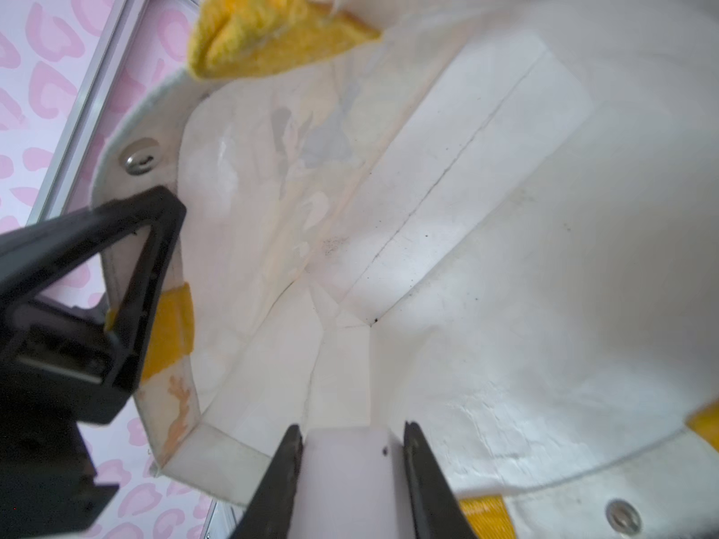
In camera coordinates, the point at (x=172, y=492) has a depth of 0.570 metres.
From the point at (x=172, y=492) to the point at (x=201, y=506) it is 0.072 metres.
Measured in 3D, the distance from the point at (x=362, y=510) to the point at (x=166, y=391) is 0.129 metres.
In the real scene, the point at (x=94, y=404) and the point at (x=382, y=437) are separated by 0.112 metres, point to point.
